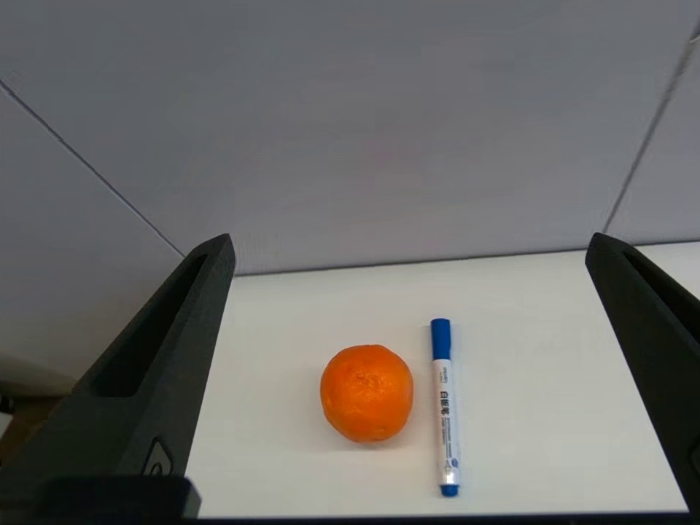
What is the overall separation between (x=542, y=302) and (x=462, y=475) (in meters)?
0.17

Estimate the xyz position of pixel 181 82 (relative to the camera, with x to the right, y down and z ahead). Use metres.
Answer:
(-0.100, -0.108, 0.289)

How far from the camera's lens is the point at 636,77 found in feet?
0.90

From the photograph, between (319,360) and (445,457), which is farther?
(319,360)

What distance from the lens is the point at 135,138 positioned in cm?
33.4

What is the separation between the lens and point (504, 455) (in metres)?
0.37

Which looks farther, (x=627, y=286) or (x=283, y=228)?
(x=283, y=228)

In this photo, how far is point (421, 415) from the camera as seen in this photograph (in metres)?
0.40

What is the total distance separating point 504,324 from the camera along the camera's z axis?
425 millimetres

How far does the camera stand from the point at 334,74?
0.921 feet

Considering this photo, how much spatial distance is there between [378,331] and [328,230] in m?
0.11

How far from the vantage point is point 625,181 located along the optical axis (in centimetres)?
35.7

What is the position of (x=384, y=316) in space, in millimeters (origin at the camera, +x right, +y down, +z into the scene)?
(35, 52, 457)

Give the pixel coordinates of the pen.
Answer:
(444, 405)

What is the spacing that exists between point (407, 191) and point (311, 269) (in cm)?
16.4

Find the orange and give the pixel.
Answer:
[367,394]

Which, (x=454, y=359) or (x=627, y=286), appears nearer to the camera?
(x=627, y=286)

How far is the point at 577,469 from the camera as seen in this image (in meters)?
0.35

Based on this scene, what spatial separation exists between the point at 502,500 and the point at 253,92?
0.34m
